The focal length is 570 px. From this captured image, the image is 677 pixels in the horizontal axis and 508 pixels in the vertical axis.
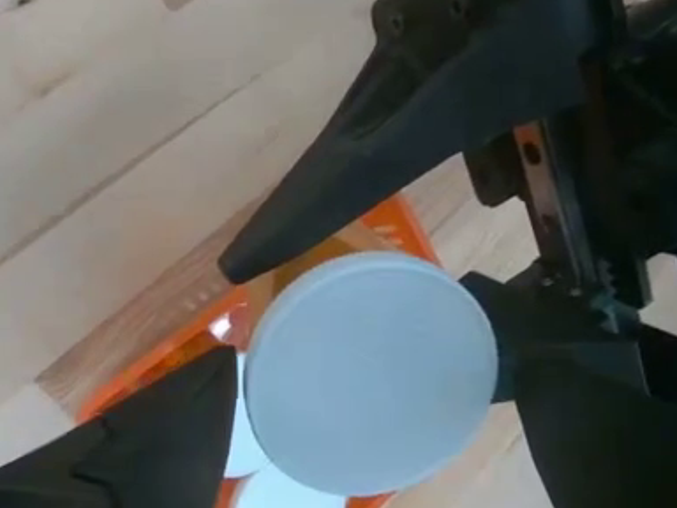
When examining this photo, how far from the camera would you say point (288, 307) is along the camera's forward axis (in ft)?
0.313

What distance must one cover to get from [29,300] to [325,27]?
0.188m

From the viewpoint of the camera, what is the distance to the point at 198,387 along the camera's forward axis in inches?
3.29

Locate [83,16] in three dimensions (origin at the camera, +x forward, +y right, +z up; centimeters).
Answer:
(24.0, -10.8, 10.0)

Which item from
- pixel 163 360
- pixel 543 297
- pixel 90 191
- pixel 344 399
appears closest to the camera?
pixel 344 399

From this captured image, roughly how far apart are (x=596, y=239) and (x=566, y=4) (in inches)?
2.37

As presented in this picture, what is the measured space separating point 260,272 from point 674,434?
2.96 inches

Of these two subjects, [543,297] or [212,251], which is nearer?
[543,297]

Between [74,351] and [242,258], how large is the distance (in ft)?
0.536

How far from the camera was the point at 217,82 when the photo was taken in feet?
0.872

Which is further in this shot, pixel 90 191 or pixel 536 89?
pixel 90 191

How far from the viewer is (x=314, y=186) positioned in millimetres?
115

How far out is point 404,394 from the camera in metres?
0.102

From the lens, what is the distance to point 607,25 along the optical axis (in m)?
0.116

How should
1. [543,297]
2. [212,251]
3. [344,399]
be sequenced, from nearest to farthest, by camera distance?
[344,399]
[543,297]
[212,251]

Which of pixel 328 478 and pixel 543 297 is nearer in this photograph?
pixel 328 478

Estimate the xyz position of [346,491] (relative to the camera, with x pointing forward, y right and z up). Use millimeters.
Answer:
(105, 1, -44)

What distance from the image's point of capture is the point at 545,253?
160 mm

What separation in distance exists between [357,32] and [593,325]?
0.691 ft

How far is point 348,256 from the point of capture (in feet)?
0.318

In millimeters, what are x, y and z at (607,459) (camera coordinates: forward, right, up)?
(77, 36, -28)

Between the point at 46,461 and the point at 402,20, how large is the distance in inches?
4.65

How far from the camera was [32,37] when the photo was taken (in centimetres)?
23.2
